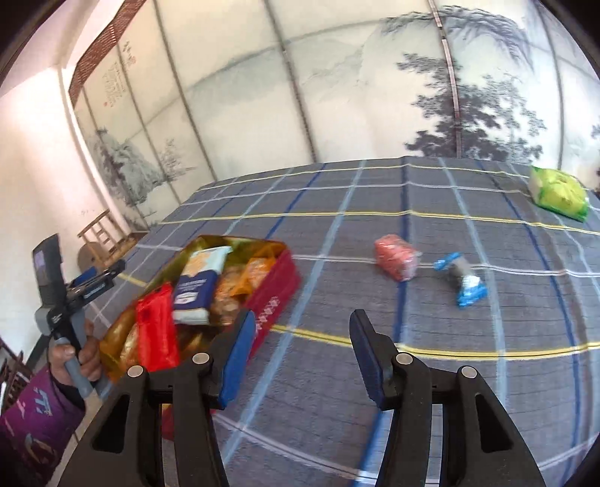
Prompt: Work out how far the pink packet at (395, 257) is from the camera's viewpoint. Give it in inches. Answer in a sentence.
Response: The depth of the pink packet at (395, 257) is 8.7 in.

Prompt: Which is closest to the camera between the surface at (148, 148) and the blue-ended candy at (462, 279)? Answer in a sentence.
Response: Between the surface at (148, 148) and the blue-ended candy at (462, 279), the one that comes first in depth is the blue-ended candy at (462, 279).

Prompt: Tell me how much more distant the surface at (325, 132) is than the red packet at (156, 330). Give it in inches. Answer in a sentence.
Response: The surface at (325, 132) sits deeper in the scene than the red packet at (156, 330), by 19.3 in.

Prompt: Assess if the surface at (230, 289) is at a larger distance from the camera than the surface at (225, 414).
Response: Yes

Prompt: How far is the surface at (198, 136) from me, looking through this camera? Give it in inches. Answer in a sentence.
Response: The distance from the camera to the surface at (198, 136) is 33.8 in.

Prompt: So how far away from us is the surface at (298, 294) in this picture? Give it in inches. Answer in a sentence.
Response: The depth of the surface at (298, 294) is 10.1 in.

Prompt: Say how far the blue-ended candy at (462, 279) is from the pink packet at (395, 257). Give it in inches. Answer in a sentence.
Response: Taking depth into account, the blue-ended candy at (462, 279) and the pink packet at (395, 257) are 3.0 in apart.

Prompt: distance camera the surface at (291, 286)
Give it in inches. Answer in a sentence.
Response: The picture puts the surface at (291, 286) at a depth of 10.0 in.

